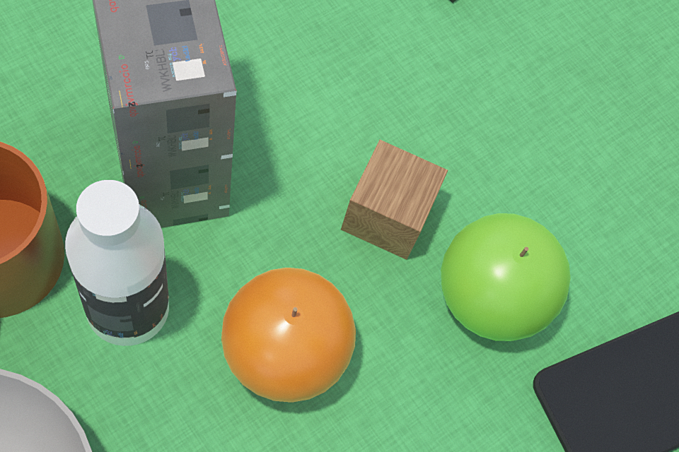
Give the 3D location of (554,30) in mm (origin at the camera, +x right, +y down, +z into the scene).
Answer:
(159, -145, 762)

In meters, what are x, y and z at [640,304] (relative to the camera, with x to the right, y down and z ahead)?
(0.199, 0.052, 0.682)

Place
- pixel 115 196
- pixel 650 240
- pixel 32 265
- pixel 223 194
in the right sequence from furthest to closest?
1. pixel 650 240
2. pixel 223 194
3. pixel 32 265
4. pixel 115 196

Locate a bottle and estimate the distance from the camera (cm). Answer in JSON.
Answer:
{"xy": [118, 264], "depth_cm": 52.3}

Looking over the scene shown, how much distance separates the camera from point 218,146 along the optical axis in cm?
57.6

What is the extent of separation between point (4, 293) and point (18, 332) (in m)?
0.040

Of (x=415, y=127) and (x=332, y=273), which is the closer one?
(x=332, y=273)

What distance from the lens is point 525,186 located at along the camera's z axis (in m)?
0.706

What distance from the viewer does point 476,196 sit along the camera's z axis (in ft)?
2.292

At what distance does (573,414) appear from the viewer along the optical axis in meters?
0.637

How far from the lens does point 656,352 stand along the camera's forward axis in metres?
0.660

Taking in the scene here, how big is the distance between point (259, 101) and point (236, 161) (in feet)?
0.162

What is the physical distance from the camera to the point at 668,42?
771 mm

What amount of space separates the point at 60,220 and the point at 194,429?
0.160 m

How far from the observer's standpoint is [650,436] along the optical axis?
638 mm

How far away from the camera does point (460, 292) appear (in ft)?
2.013

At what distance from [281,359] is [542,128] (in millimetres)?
276

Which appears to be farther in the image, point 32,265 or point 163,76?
point 32,265
